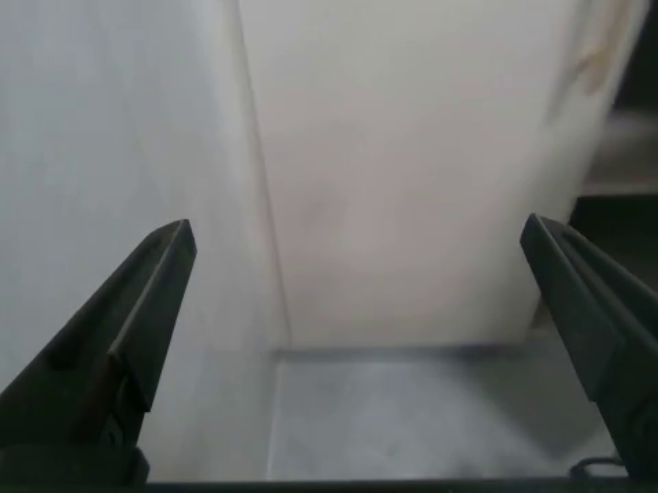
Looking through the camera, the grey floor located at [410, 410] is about 0.750 m away.
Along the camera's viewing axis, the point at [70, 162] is 0.208 m out.
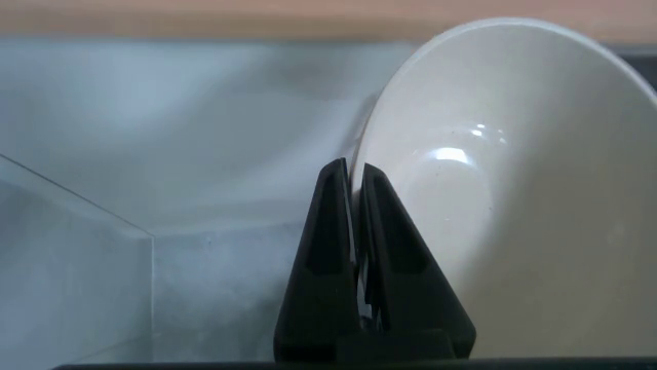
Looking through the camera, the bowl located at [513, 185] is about 0.161 m away.
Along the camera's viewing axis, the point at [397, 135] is 0.140 m out.
